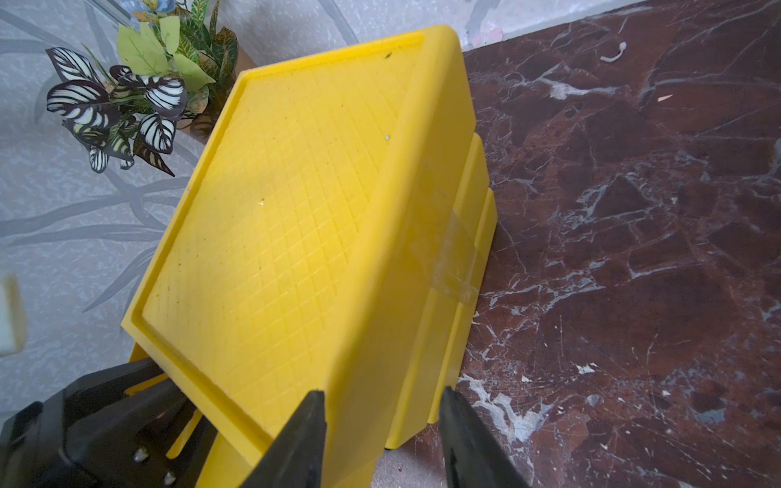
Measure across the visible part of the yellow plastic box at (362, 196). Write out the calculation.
Physical size ≈ 20.0 cm
Edge pixels: (240, 453), (443, 27)
Size in the image = √((443 − 240)² + (453 − 27)²) = 472 px
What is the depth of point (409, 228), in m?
0.125
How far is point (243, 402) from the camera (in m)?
0.124
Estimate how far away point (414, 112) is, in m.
0.125
